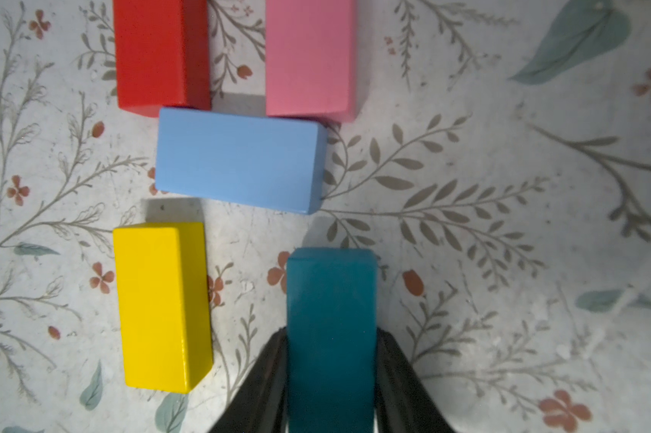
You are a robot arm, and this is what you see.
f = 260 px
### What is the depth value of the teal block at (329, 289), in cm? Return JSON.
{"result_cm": 8.2}

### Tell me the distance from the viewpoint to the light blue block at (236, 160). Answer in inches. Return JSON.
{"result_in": 3.5}

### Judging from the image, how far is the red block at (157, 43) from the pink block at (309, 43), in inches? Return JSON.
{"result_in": 2.2}

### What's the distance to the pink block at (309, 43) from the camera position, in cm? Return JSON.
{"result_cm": 8.1}

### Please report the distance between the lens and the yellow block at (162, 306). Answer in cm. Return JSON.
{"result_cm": 9.8}

